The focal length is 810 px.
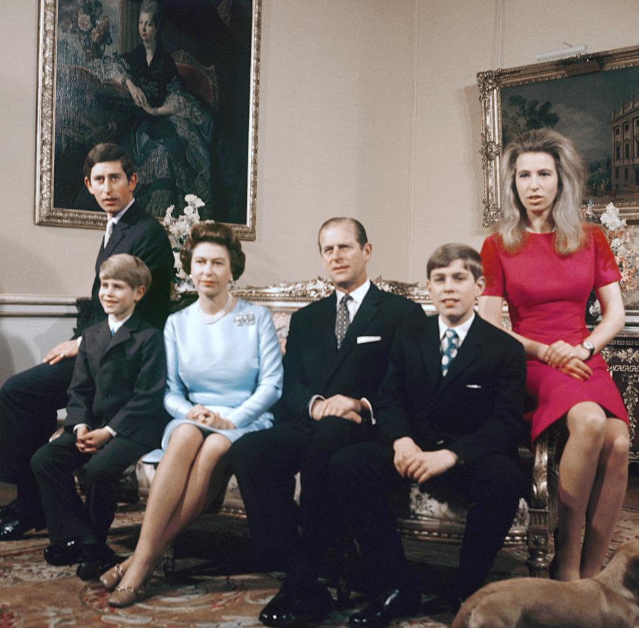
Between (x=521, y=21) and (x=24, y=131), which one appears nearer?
(x=24, y=131)

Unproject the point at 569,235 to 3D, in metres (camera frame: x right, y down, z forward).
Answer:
(0.98, -0.31, 3.16)

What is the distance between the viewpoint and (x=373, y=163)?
6.80 m

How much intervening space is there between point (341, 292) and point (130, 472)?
3.70 feet

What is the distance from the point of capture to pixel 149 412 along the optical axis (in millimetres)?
3246

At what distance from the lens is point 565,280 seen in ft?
10.4

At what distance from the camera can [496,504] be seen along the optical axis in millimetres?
2648

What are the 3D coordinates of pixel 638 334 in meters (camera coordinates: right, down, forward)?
(1.94, 0.12, 4.92)

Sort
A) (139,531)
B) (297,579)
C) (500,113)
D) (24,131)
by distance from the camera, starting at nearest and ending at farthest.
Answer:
(297,579)
(139,531)
(24,131)
(500,113)

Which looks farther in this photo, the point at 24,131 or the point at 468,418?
the point at 24,131

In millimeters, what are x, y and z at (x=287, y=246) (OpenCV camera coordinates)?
(-246, -526, 6305)

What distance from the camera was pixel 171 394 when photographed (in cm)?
328

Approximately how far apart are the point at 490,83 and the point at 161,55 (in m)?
2.51

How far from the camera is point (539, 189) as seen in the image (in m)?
3.15

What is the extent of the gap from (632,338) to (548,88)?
7.02ft

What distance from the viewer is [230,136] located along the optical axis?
5.95 meters

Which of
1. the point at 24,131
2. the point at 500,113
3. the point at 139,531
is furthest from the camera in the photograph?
the point at 500,113

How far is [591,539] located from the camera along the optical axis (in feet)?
9.75

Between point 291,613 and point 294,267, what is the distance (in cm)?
394

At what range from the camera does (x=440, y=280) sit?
9.68ft

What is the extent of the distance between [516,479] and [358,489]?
533mm

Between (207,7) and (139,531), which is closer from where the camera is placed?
(139,531)

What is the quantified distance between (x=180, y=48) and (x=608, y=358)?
11.6ft
